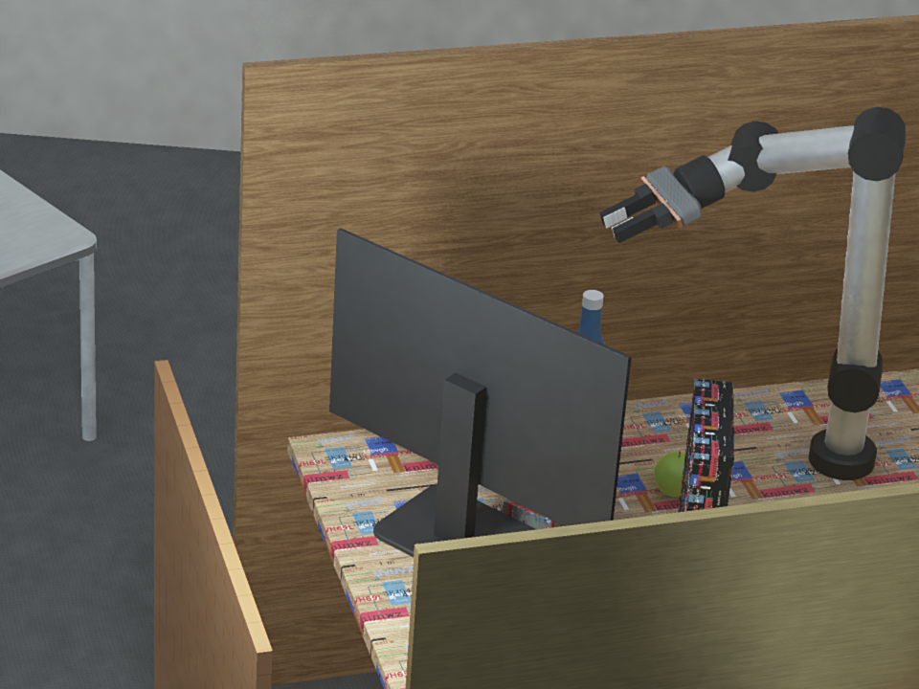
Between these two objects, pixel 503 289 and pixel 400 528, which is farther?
pixel 503 289

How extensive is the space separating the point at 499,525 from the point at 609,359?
1.469 feet

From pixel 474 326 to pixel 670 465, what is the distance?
18.11 inches

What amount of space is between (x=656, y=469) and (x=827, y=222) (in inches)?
29.77

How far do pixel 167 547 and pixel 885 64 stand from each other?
1.438 m

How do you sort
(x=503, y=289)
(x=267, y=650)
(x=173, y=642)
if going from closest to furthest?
(x=267, y=650)
(x=173, y=642)
(x=503, y=289)

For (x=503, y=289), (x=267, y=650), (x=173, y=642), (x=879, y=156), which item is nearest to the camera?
(x=267, y=650)

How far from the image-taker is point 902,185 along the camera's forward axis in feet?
15.088

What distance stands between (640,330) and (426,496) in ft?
2.436

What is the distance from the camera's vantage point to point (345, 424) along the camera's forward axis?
4.536 metres

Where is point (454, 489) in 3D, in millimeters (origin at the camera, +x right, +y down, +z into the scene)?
(-8, 208, 3860)

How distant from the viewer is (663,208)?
402.4cm

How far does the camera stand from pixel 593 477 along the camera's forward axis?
12.190 feet

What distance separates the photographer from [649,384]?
4.674m

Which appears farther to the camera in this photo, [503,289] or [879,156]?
[503,289]

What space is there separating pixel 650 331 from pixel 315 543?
68.5 cm

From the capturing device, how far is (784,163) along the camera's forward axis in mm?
3993

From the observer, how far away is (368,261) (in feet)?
12.541

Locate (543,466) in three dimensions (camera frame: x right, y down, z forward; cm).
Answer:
(11.7, 17.1, 376.8)

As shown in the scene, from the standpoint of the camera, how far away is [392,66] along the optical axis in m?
4.198

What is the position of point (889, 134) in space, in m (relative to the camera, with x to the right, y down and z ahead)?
(0.613, -0.299, 3.829)

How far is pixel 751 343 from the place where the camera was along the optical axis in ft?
15.384

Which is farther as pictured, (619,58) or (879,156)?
(619,58)
